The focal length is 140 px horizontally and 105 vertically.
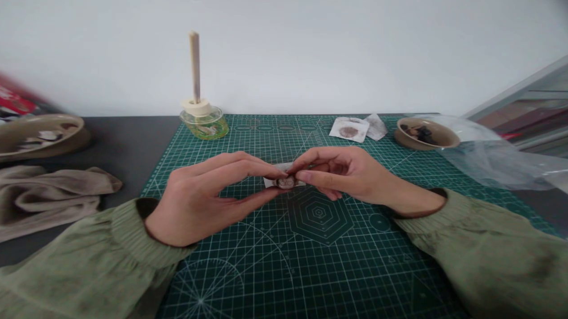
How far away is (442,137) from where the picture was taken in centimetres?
28.7

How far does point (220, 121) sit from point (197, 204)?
0.721 ft

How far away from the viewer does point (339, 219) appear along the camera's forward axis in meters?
0.192

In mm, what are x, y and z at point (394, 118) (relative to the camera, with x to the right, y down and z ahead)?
(299, -148, 384)

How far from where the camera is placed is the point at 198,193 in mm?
98

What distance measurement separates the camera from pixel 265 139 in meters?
0.289

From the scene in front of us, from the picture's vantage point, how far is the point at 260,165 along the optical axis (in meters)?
0.126

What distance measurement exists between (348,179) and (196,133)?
26.8 centimetres

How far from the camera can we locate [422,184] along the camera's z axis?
241 millimetres

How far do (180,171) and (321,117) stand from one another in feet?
1.120

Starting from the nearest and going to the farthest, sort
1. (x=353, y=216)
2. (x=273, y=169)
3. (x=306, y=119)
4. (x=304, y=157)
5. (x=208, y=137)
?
(x=273, y=169) → (x=304, y=157) → (x=353, y=216) → (x=208, y=137) → (x=306, y=119)

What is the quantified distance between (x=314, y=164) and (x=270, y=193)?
0.260ft

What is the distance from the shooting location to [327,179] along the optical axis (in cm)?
14.0

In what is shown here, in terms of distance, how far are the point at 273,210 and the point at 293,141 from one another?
17.7 cm

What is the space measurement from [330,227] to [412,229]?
8.7 cm

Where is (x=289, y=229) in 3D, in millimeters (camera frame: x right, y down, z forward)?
(7, 120, 180)

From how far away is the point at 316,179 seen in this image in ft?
0.465

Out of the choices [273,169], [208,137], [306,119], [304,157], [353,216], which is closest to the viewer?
[273,169]

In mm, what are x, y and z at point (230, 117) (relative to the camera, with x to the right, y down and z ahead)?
(-125, -129, 326)

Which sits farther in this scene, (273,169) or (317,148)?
(317,148)

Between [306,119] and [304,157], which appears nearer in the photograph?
[304,157]

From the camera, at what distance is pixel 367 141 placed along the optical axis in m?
0.310
